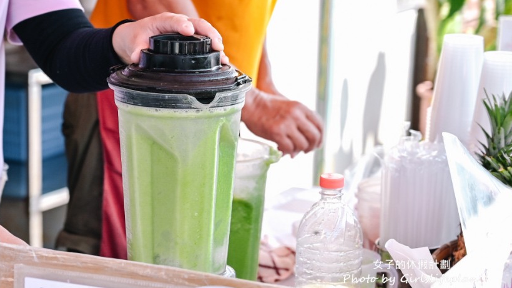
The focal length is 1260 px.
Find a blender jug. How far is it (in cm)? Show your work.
Location: (179, 150)
Opposite edges: (177, 34), (182, 267)
Size in pixels = sqrt((182 - 177)^2 + (267 - 34)^2) = 233 px
Actual size: about 26.6 cm
Depth = focal length * actual size / size in pixels = 1260 * 26.6 / 233 = 143.8 cm
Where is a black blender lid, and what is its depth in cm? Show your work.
Location: (179, 68)
Opposite edges: (114, 68), (250, 79)
Size in pixels = sqrt((250 - 114)^2 + (79 - 68)^2) = 136 px
Actual size: about 15.3 cm
Depth = focal length * actual size / size in pixels = 1260 * 15.3 / 136 = 141.8 cm
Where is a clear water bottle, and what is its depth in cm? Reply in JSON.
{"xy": [329, 275], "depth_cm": 157.1}
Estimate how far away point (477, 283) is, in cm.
144.1
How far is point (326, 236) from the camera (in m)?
1.617
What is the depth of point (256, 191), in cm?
168.5
